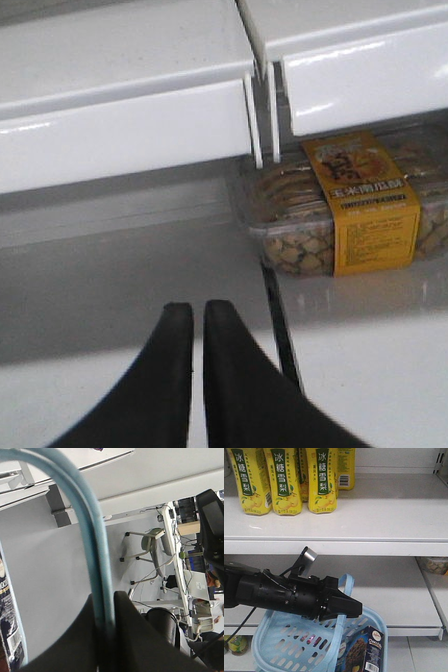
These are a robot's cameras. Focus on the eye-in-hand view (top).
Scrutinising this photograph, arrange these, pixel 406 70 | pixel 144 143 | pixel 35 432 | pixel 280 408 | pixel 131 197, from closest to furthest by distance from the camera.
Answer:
1. pixel 280 408
2. pixel 406 70
3. pixel 144 143
4. pixel 35 432
5. pixel 131 197

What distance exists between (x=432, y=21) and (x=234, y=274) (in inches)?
15.92

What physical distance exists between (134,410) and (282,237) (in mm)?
426

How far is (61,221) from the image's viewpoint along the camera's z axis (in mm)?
645

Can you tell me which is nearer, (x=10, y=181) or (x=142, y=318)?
(x=10, y=181)

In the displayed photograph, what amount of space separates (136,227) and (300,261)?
23.6cm

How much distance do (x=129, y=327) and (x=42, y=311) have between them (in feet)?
0.371

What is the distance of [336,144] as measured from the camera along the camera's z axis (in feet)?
1.825

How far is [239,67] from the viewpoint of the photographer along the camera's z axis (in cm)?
19.6

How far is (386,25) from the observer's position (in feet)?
0.588

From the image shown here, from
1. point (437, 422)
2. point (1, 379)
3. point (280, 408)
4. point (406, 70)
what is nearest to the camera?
point (280, 408)

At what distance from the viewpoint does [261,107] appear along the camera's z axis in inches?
7.92

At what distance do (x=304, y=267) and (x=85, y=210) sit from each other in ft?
0.941

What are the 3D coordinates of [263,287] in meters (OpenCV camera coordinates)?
(0.040, 0.065, 0.537)

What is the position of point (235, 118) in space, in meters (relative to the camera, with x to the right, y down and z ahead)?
(0.005, -0.041, 0.198)

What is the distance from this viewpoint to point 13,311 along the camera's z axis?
0.565 meters

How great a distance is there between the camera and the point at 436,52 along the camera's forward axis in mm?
178

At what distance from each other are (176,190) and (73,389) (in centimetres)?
26.2

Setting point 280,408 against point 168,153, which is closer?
point 280,408

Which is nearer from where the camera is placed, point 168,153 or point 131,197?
point 168,153

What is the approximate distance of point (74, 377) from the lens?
1.566 feet

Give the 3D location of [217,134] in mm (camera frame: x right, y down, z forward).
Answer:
(-3, -35, 201)

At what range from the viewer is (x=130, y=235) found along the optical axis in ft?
2.108
